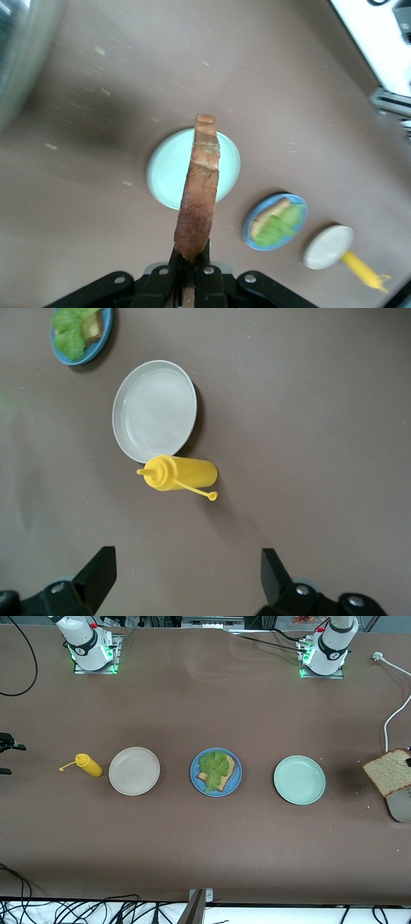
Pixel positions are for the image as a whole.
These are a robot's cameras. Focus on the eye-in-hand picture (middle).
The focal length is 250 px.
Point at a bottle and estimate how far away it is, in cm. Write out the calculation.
Location: (183, 473)
Edge pixels: (176, 489), (181, 457)
Span in the image = √((181 − 176)² + (489 − 457)²) = 32 px
Physical span ≈ 4.4 cm
Depth = focal length × physical span / span in the image = 250 × 4.4 / 32 = 34.4 cm
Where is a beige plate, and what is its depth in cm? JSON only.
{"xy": [154, 411], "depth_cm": 49.3}
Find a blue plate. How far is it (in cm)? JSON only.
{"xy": [96, 348], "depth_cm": 54.5}
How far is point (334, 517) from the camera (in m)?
0.35
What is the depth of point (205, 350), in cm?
45.4
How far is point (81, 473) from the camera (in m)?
0.58
